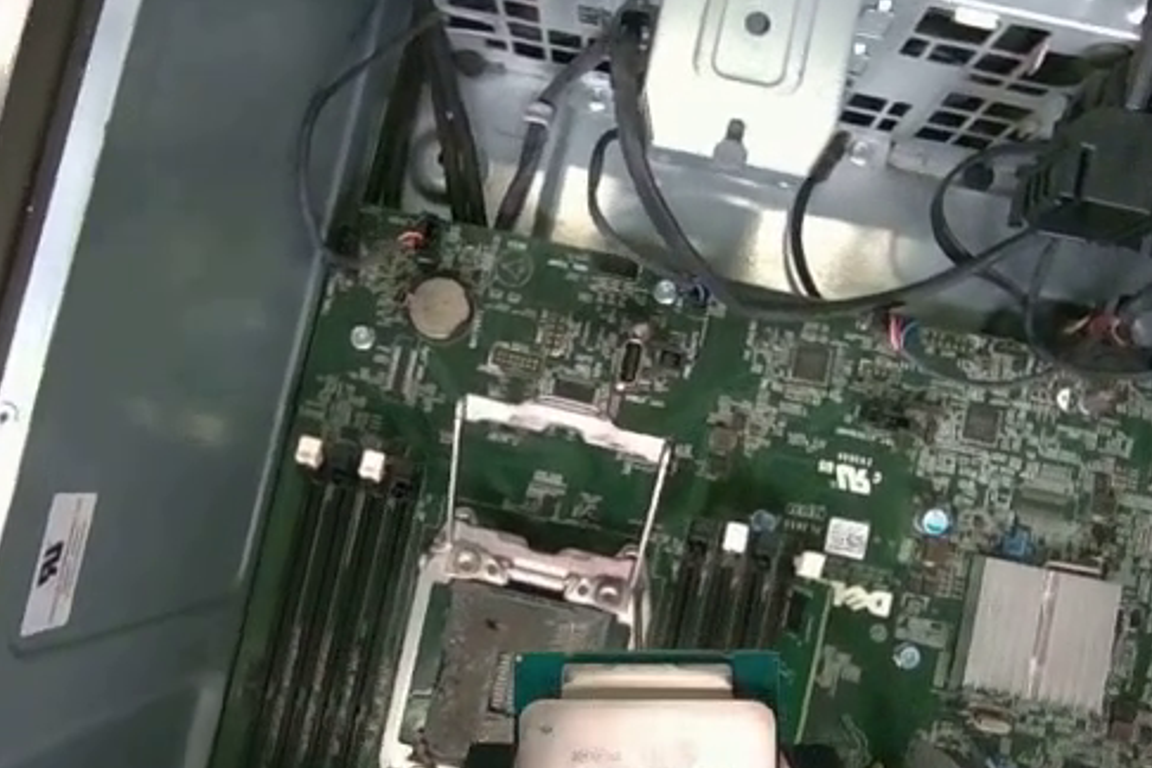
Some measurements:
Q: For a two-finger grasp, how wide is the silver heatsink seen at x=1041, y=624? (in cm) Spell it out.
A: Five centimetres.
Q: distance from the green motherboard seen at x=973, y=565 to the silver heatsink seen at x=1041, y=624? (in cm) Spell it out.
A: Three centimetres.
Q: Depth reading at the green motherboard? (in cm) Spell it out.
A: Thirty centimetres.
